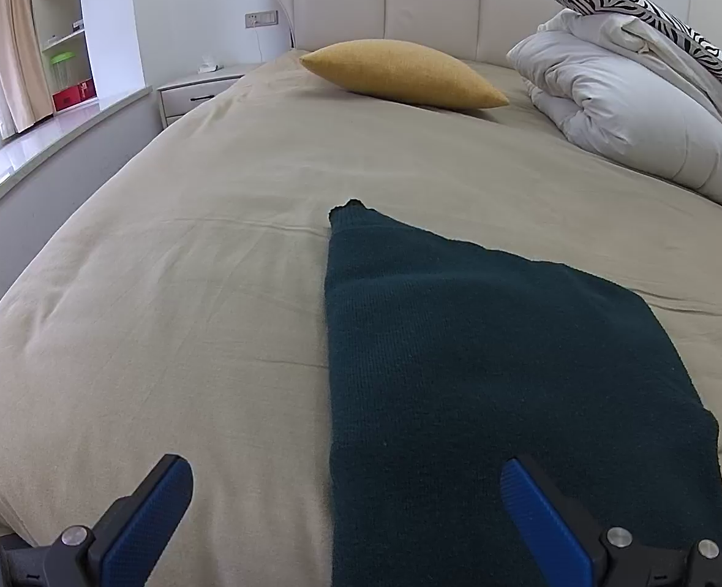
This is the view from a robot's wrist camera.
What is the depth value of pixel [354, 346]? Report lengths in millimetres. Somewhere near 209 millimetres.
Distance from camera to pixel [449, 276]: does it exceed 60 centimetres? no
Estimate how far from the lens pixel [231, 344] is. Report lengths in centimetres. About 22.1 centimetres.
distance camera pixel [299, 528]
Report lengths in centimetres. It's about 14.7 centimetres away.
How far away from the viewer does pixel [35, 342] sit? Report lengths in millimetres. Around 211 millimetres.
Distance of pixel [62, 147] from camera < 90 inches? yes
